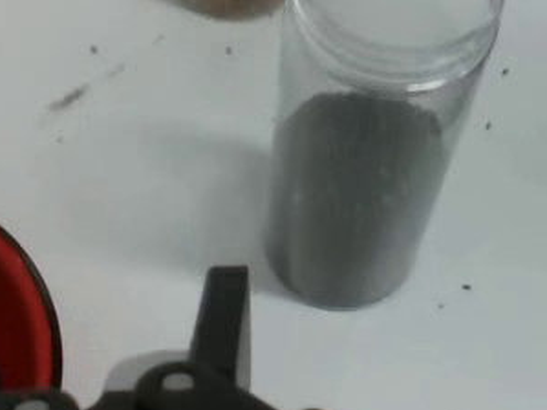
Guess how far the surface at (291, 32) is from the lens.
around 0.32 m
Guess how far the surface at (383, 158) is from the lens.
around 0.35 m
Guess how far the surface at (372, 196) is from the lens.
around 0.37 m
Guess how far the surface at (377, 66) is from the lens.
around 0.31 m
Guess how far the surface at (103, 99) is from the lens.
around 0.50 m
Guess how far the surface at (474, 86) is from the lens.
around 0.34 m
